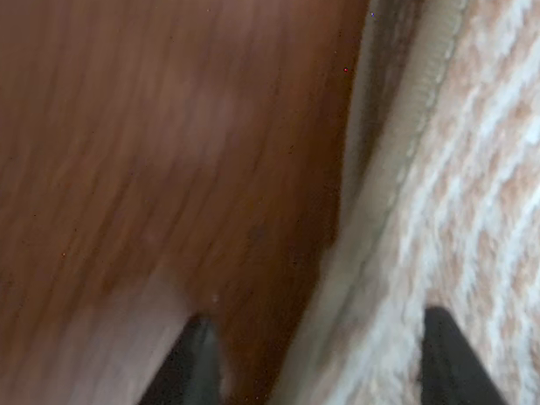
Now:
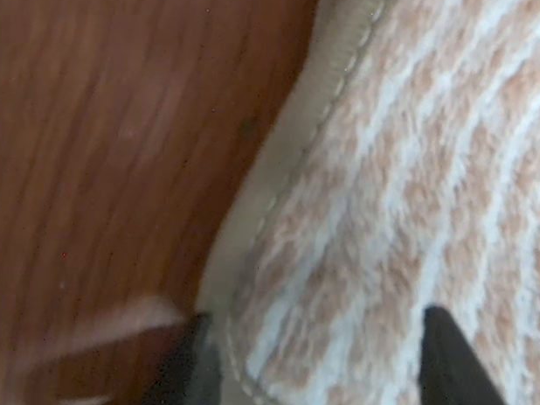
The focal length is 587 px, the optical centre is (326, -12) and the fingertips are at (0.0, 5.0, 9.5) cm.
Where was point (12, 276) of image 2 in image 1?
[32, 376]
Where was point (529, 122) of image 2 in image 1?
[523, 226]
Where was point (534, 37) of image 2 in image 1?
[523, 142]
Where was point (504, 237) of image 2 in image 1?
[503, 340]
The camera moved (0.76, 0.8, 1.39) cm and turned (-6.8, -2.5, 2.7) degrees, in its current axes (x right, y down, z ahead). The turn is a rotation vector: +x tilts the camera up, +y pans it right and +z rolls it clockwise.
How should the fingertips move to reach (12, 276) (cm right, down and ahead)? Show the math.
In image 1: (32, 376)
Lens distortion: small
Without the rotation = (32, 376) rotated by (6.8, 2.5, -2.7) degrees = (97, 288)
Shift in x = 97 − 12 = 85 px
Pixels from centre = 97 − 326 = -229 px
Depth = (focal length × move right − pixels from centre × move ahead) ÷ shift = (587 × 0.76 − (-229) × 1.39) ÷ 85 = (446.12 − (-318.31)) ÷ 85 = 764.43 ÷ 85 = 9.0 cm
Right of the camera ≈ -4.8 cm
Down from the camera ≈ 4.1 cm
Offset = (right, down, depth) − fingertips = (-4.8, 4.1, 9.0) − (0.0, 5.0, 9.5) = (-4.8, -0.9, -0.5) cm
If I closed now, would that point be between the fingertips? maybe
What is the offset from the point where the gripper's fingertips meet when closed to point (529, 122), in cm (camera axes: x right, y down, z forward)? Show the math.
In image 1: (523, 226)
Lens distortion: small, but non-square pixels can throw off triangulation
Estimated depth ≈ 11.8 cm
Right of the camera ≈ 4.1 cm
Down from the camera ≈ 2.5 cm
Offset = (right, down, depth) − fingertips = (4.1, 2.5, 11.8) − (0.0, 5.0, 9.5) = (4.1, -2.5, 2.3) cm
If I closed now, would that point be between the fingertips? no
